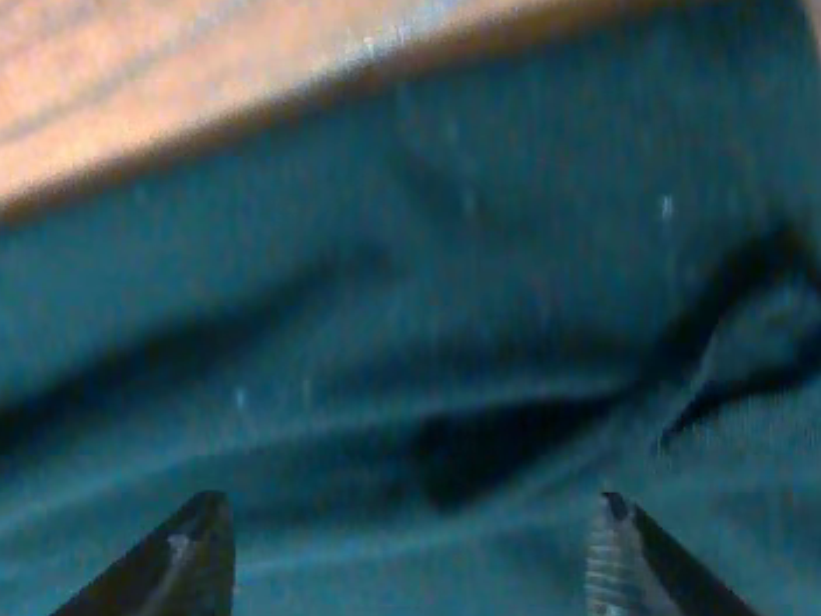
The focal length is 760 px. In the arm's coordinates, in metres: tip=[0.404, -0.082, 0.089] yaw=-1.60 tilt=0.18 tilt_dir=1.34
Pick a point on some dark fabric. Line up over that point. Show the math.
Dark fabric: at (495, 299)
Where the gripper would land: (487, 265)
Gap right in the picture ≈ 0.002 m
Gap up in the picture ≈ -0.009 m
Picture right, in the arm's axes = (cos(yaw), sin(yaw)) = (cos(-1.60), sin(-1.60)) = (-0.029, -1.000)
Picture up, in the arm's axes = (-sin(yaw), cos(yaw)) = (1.000, -0.029)
Move = gap right × picture right + gap up × picture up = 0.002 × (-0.029, -1.000) + (-0.009) × (1.000, -0.029) = (-0.009, -0.002) m
New position = tip + move = (0.404, -0.082) + (-0.009, -0.002) = (0.395, -0.084) m
Distance to move = √((-0.009)² + (-0.002)²) = 0.009 m
Lined up before moving (within 0.02 m)? 0.009 < 0.02, so yes
